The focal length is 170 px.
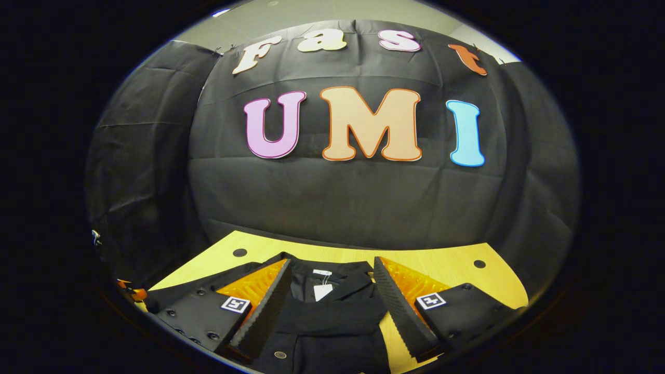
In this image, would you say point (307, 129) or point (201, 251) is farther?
point (201, 251)

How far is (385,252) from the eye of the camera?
567 mm

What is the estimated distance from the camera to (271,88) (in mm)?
545

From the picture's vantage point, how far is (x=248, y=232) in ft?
2.49

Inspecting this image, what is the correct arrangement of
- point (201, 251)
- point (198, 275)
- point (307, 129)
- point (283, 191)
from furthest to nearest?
point (201, 251), point (283, 191), point (307, 129), point (198, 275)

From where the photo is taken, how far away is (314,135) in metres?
0.57

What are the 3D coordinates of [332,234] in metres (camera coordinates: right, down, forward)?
(0.014, 0.135, 0.661)

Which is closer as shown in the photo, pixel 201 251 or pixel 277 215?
pixel 277 215

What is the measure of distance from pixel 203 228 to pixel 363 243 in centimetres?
93.5

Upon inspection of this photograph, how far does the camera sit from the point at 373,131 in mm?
522

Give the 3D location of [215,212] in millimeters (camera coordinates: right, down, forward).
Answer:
(-613, 57, 780)

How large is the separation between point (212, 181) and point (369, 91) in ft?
2.79

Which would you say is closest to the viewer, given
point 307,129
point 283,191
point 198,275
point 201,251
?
point 198,275

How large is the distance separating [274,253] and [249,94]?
2.589 feet

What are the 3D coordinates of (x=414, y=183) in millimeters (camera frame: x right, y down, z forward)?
(298, -81, 540)

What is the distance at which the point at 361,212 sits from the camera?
0.61 metres

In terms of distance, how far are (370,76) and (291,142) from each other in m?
0.43

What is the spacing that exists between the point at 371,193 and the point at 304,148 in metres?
0.31

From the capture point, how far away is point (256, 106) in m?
0.58

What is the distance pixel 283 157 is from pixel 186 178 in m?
0.68

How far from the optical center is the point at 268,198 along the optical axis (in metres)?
0.68

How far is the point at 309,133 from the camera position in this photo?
574 mm
